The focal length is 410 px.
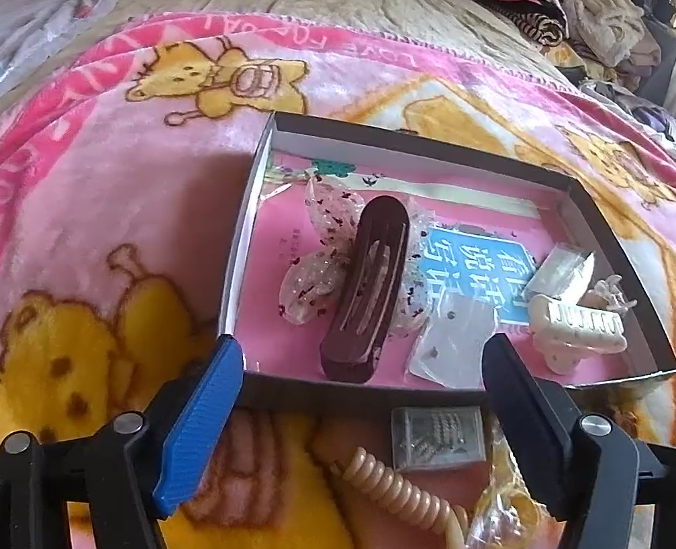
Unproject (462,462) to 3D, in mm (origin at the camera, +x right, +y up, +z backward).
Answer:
(59, -93, -180)

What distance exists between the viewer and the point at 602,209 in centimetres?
41.1

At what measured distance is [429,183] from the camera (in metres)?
0.351

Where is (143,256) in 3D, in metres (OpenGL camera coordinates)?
(-0.121, 0.009, -0.236)

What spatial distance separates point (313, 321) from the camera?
9.21 inches

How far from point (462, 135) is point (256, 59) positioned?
0.899ft

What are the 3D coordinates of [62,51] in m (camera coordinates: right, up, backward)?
(-0.423, 0.321, -0.451)

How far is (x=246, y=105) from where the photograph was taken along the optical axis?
15.12 inches

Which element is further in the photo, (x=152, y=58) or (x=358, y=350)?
(x=152, y=58)

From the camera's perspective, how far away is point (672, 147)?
1030 mm

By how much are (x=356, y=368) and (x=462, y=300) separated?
0.088m

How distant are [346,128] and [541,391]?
288 mm

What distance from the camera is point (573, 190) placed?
14.20 inches

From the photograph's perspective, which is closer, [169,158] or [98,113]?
[169,158]

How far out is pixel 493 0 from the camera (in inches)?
52.25

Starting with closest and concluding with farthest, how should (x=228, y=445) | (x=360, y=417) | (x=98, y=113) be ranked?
(x=228, y=445), (x=360, y=417), (x=98, y=113)

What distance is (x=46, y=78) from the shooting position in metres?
0.346

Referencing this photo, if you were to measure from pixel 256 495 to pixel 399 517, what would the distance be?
68 mm

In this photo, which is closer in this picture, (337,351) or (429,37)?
(337,351)

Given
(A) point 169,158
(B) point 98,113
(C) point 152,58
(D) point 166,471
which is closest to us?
(D) point 166,471

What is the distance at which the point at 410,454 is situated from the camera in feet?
0.584

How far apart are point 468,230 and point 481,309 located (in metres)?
0.097

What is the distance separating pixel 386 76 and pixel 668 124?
132.4cm
